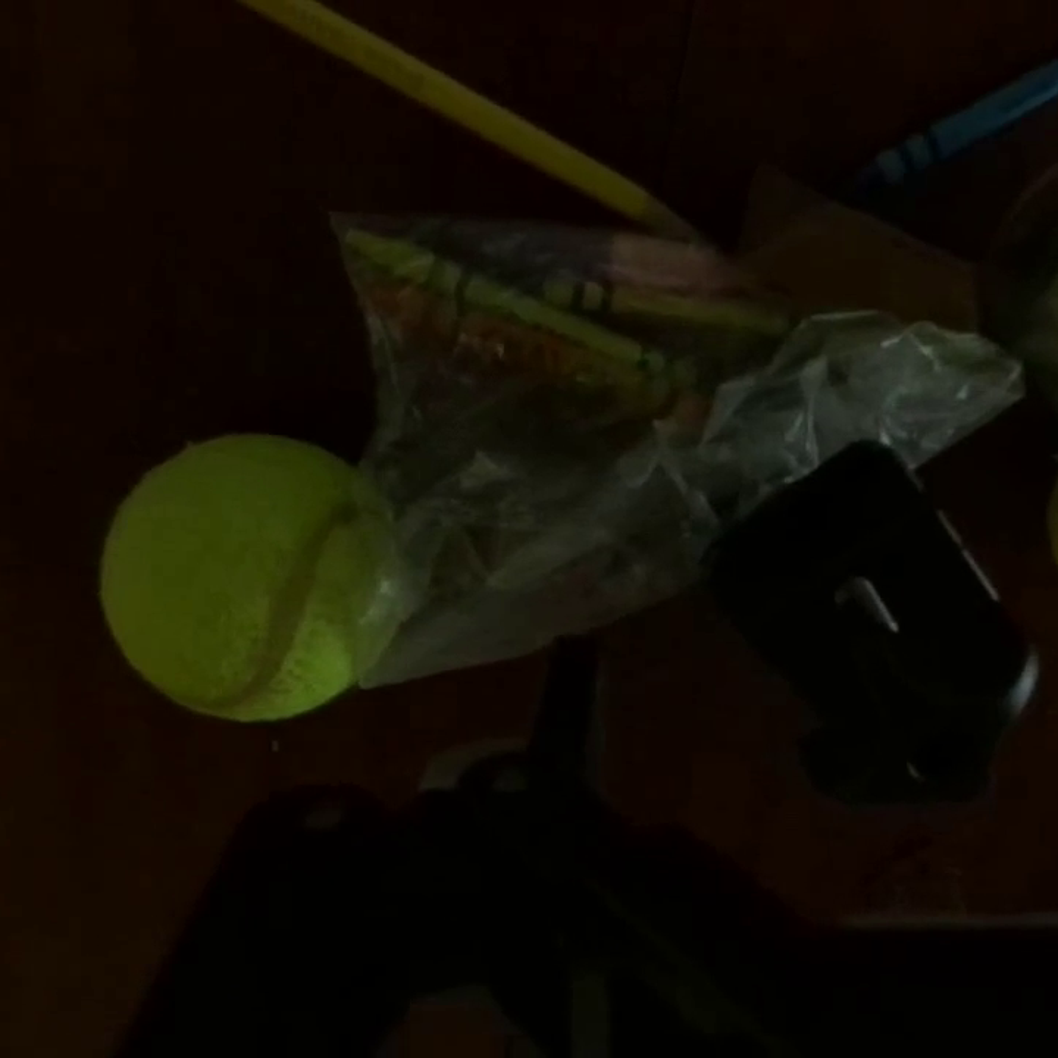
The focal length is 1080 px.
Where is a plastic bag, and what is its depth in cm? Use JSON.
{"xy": [613, 394], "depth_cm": 22.2}
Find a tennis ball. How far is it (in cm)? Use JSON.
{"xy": [247, 556], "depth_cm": 21.7}
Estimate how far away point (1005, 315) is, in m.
0.26
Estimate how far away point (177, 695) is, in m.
0.23
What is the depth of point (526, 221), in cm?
24.2
